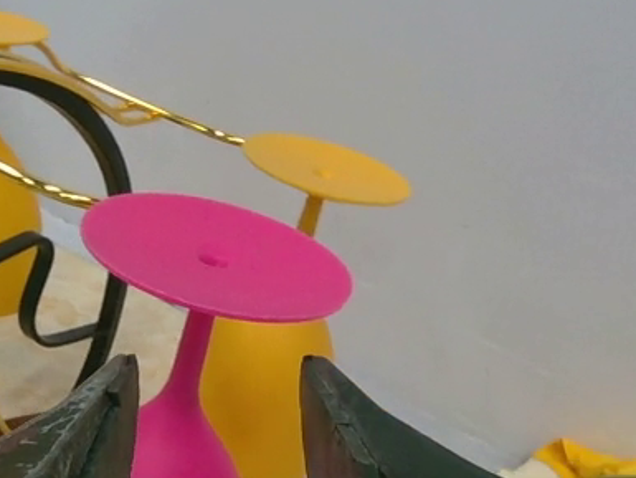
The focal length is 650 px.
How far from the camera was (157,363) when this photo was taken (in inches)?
20.49

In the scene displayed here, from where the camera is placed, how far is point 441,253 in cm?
50.4

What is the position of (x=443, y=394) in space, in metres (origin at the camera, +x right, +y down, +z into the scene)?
(0.101, 0.127, 0.538)

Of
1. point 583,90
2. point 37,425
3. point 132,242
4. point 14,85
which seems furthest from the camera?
point 583,90

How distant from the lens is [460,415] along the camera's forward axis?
1.758ft

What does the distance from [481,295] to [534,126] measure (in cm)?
12.8

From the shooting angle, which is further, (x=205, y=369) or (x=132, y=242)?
(x=205, y=369)

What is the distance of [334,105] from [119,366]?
15.61 inches

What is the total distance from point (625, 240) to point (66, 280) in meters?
0.460

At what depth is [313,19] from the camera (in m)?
0.489

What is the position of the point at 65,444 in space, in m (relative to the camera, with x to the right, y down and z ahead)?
(-0.036, 0.029, 0.087)

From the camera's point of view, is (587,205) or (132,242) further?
(587,205)

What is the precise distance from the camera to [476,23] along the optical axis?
0.443 metres

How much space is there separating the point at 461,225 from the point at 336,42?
162 mm

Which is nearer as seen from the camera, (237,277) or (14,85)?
(237,277)

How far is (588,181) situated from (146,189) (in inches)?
14.87

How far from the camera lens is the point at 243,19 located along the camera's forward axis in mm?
513

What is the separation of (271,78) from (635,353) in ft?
1.079

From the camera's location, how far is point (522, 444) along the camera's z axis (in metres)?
0.520

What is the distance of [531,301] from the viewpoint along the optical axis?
1.591 feet

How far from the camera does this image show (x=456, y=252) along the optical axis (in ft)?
1.635

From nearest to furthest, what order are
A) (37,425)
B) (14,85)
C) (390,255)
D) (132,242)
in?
(37,425) → (132,242) → (14,85) → (390,255)

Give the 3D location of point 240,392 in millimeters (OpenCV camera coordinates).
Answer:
(-36, 71, 295)
